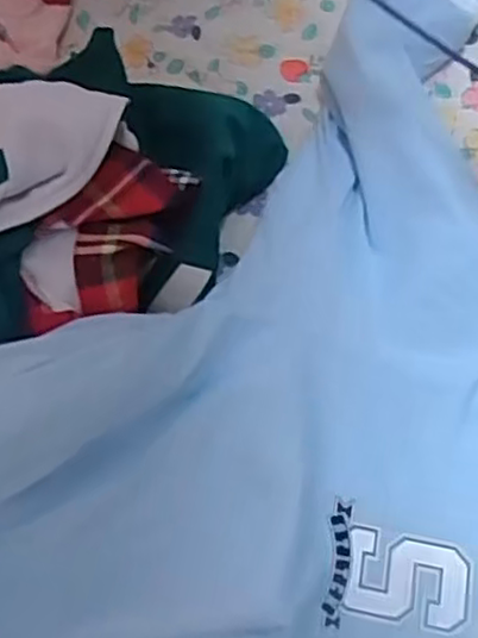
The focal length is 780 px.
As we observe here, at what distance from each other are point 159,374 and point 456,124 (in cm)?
33.1

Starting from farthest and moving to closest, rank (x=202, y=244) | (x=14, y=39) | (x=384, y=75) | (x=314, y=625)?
(x=14, y=39) > (x=384, y=75) > (x=202, y=244) > (x=314, y=625)

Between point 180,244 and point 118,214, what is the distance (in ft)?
0.16

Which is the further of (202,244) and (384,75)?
(384,75)

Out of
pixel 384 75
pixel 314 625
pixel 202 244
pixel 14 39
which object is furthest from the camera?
pixel 14 39

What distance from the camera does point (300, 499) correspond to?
0.49 metres

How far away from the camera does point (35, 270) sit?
1.561 feet

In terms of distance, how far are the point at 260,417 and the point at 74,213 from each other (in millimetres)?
175

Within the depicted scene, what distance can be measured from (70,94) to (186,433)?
229mm

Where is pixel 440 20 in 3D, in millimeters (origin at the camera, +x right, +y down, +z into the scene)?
(169, -249, 628)

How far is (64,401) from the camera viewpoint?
0.43 meters

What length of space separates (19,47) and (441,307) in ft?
1.41

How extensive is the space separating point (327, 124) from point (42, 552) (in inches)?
14.94

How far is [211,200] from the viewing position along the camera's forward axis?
51.6cm

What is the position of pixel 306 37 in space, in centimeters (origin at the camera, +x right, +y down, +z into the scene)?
(6.1, -25.5, 68.0)

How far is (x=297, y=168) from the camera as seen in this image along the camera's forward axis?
60.5 centimetres

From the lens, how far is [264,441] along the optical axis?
50.1 cm

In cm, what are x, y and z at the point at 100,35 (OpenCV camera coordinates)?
(-10.2, -20.9, 54.8)

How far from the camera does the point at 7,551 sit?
0.49m

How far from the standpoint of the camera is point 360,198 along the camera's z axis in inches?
22.78

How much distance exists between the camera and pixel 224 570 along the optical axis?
48.1 centimetres

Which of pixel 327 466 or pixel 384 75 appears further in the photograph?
pixel 384 75

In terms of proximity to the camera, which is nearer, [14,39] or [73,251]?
[73,251]
